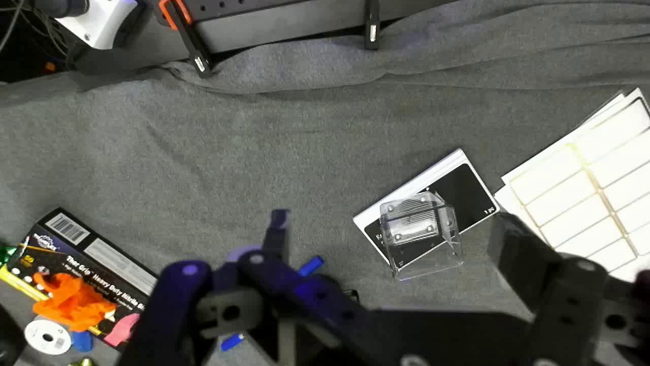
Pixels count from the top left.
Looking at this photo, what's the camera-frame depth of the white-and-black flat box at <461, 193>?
22.5 inches
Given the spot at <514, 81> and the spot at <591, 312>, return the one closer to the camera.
the spot at <591, 312>
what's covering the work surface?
a grey cloth
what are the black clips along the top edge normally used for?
clamping things in place
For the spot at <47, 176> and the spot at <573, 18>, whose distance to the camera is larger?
the spot at <47, 176>
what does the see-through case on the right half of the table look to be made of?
clear plastic
